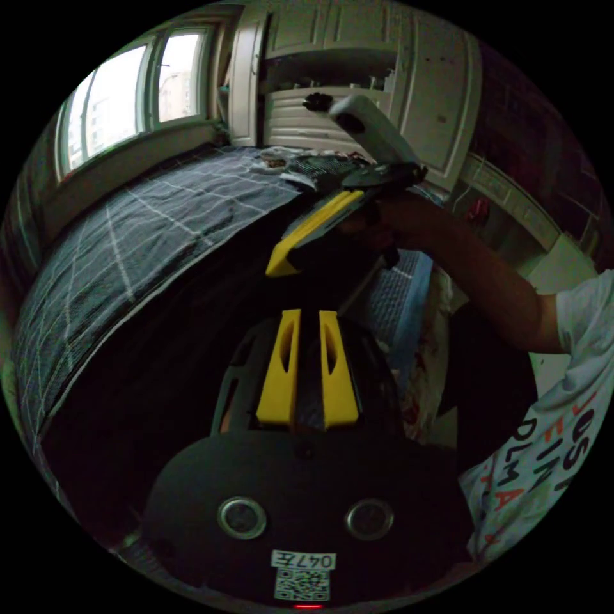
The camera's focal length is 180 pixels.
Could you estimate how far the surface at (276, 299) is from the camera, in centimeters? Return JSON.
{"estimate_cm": 39.9}
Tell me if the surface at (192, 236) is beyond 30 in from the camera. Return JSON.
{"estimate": false}
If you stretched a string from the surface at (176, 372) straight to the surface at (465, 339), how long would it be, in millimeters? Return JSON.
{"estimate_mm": 673}
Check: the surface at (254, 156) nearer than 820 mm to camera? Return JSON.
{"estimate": false}
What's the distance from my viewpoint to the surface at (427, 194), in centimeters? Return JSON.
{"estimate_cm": 108.7}
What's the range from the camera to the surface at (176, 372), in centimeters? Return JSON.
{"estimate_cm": 27.2}
